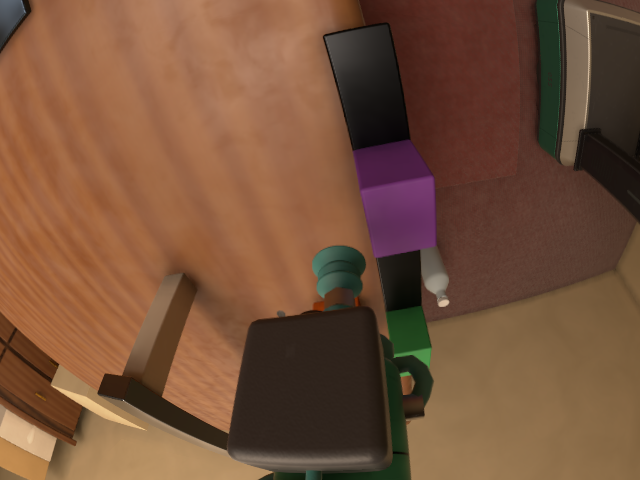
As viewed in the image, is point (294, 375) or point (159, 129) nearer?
point (294, 375)

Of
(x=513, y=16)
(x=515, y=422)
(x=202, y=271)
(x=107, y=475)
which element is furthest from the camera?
(x=107, y=475)

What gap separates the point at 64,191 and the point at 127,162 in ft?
0.344

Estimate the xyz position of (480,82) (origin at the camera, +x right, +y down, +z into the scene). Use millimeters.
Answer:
(510, -501, 745)

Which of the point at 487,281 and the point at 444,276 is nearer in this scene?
the point at 444,276

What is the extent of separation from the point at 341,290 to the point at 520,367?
1.623 metres

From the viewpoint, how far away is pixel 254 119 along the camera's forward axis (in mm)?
186

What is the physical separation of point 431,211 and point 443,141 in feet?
2.878

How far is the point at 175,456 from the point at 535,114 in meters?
2.422

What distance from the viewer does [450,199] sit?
41.38 inches

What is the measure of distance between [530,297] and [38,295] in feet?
6.984

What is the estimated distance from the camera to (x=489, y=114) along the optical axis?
81.1cm

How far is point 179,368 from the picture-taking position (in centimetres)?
46.3

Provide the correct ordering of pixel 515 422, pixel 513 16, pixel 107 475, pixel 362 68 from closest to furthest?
1. pixel 362 68
2. pixel 513 16
3. pixel 515 422
4. pixel 107 475

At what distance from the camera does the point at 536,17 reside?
1.780 ft

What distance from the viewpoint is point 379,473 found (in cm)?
5.4

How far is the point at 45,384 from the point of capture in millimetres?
1232

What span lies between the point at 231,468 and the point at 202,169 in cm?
163.4

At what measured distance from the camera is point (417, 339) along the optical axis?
0.264 m

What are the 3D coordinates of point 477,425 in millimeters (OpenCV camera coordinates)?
(745, 878, 1058)

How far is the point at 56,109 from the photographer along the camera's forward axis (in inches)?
6.50

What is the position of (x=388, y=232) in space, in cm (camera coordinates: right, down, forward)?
(3.9, -0.4, 16.4)

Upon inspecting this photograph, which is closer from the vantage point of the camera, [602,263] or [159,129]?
[159,129]
